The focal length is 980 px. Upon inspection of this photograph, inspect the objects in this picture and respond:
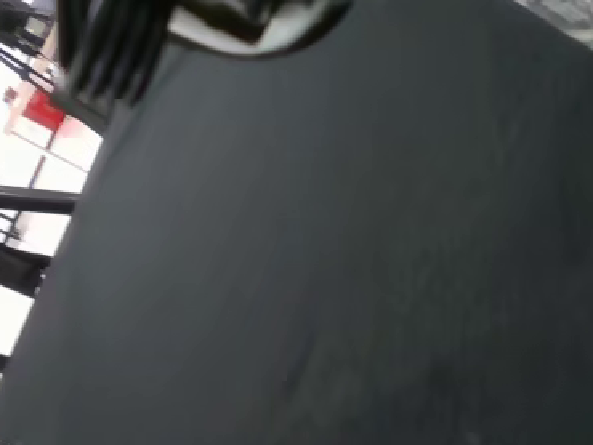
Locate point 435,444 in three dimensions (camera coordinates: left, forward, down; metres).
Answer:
(-0.021, 0.149, 0.034)

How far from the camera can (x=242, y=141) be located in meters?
0.351

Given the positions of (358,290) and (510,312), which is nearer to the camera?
(510,312)

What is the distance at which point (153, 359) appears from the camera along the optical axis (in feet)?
1.054

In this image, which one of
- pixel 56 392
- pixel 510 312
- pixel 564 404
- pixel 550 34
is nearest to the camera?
pixel 564 404

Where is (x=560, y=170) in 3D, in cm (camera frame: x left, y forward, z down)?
(-4.1, 15.4, -0.8)

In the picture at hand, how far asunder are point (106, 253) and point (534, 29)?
35.9 cm

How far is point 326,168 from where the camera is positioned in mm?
254

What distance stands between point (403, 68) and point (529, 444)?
128mm

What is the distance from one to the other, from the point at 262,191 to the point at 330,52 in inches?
1.92

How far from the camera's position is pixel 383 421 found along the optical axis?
6.54 inches

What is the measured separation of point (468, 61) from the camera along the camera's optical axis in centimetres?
20.4

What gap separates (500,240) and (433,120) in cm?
5.4

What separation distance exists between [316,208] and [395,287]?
0.064 meters

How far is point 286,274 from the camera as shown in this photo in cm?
24.3

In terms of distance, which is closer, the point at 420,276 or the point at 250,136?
the point at 420,276

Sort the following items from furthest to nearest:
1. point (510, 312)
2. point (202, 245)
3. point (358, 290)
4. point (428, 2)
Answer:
point (202, 245) > point (428, 2) > point (358, 290) > point (510, 312)

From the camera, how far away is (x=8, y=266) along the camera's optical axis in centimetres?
356.9

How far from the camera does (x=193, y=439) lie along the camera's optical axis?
0.248 meters

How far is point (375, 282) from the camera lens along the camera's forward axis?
19.4 cm

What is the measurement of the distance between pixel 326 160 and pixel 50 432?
22.5cm

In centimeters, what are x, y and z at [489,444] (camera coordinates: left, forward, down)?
(-2.7, 13.7, 3.1)

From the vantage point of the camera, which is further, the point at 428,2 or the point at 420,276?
the point at 428,2
